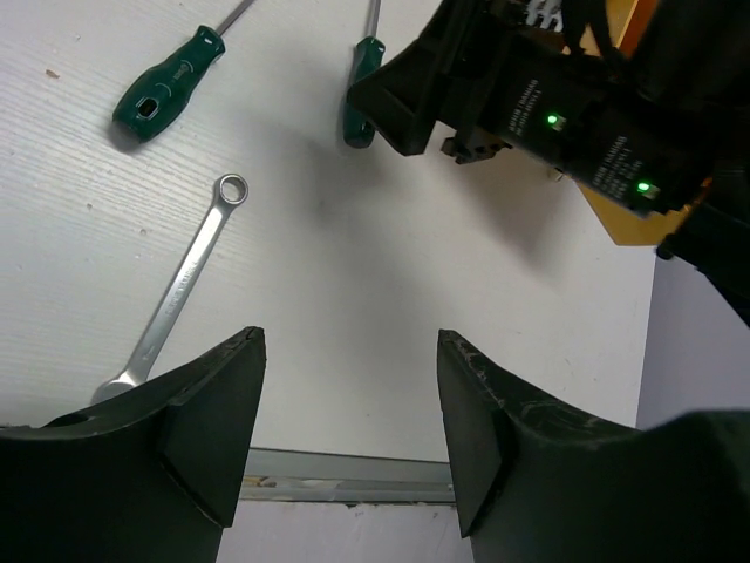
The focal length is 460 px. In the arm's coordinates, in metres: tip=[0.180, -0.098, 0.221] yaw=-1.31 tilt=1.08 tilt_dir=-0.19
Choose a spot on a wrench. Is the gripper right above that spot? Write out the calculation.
Wrench: at (182, 292)
Where the gripper would land: (165, 318)
Error right in the image ≈ 0.011 m
Error up in the image ≈ 0.018 m
Image right, in the arm's axes = (cos(yaw), sin(yaw)) = (cos(-1.31), sin(-1.31)) = (0.258, -0.966)
Image up, in the arm's axes = (-sin(yaw), cos(yaw)) = (0.966, 0.258)
Move = error right * image right + error up * image up = 0.011 * (0.258, -0.966) + 0.018 * (0.966, 0.258) = (0.020, -0.006) m
New position = tip + move = (0.180, -0.098) + (0.020, -0.006) = (0.200, -0.104) m
Distance to move = sqrt(0.020^2 + (-0.006)^2) = 0.021 m
Lined up (within 0.02 m)? 0.021 >= 0.02, so no
